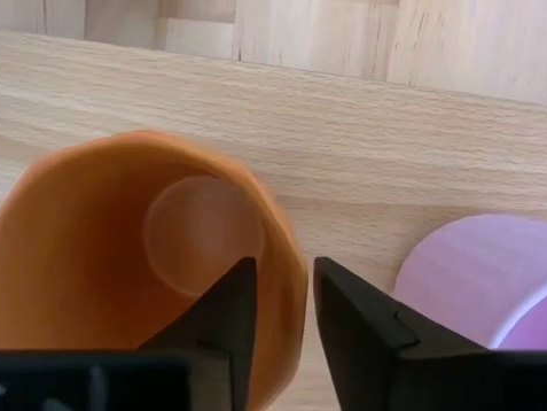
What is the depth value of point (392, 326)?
2.7 inches

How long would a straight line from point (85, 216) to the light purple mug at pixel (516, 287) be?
5.3 inches

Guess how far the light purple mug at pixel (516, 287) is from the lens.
4.1 inches

